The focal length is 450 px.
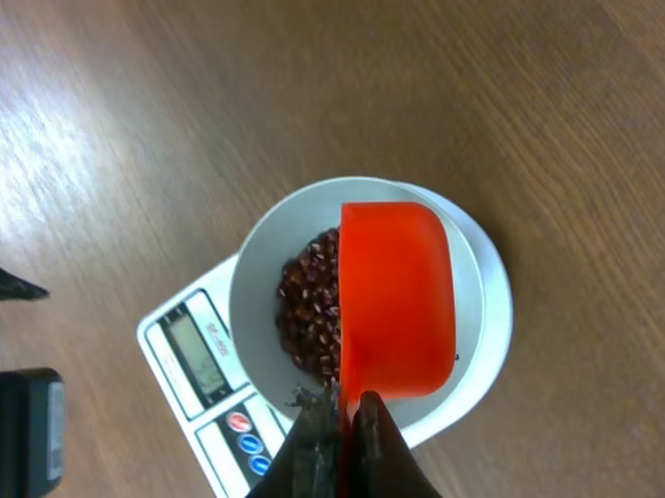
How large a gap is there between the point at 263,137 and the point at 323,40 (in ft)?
0.267

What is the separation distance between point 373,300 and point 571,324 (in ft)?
0.718

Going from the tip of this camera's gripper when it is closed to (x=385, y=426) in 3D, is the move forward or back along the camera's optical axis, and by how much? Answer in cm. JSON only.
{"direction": "back", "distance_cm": 2.0}

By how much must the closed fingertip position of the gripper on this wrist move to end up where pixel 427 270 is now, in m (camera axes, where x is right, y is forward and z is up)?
(0.017, 0.004, 0.030)

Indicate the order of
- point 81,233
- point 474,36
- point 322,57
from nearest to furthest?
1. point 474,36
2. point 322,57
3. point 81,233

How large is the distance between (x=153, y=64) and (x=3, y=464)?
0.980 ft

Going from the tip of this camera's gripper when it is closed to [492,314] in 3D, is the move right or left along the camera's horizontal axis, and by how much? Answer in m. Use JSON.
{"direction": "right", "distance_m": 0.081}

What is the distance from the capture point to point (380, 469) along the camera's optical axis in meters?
0.061

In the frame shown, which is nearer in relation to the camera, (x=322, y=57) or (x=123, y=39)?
(x=322, y=57)

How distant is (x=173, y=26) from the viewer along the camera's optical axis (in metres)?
0.346

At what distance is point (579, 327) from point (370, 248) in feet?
0.722

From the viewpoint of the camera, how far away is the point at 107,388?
0.321 metres

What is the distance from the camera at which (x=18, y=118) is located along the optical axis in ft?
1.199

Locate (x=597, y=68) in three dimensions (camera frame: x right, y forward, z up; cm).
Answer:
(17.1, 27.9, 11.6)

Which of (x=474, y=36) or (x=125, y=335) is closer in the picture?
(x=474, y=36)

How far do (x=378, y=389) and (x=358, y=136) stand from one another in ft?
0.768

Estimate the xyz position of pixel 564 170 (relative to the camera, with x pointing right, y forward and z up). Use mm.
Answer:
(146, 275, 49)

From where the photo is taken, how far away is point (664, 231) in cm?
26.0

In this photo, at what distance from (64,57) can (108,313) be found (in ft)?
0.685

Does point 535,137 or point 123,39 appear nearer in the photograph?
point 535,137

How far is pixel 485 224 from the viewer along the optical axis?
28.1 cm

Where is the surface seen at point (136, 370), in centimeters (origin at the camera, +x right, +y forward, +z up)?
(-13.6, 31.8, -8.5)

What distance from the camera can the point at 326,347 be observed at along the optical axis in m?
0.242

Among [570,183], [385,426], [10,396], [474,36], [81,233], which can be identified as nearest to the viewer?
[385,426]

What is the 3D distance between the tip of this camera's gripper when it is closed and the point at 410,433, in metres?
0.175

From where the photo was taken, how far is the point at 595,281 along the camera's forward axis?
0.264 m

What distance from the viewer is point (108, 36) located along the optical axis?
0.357 m
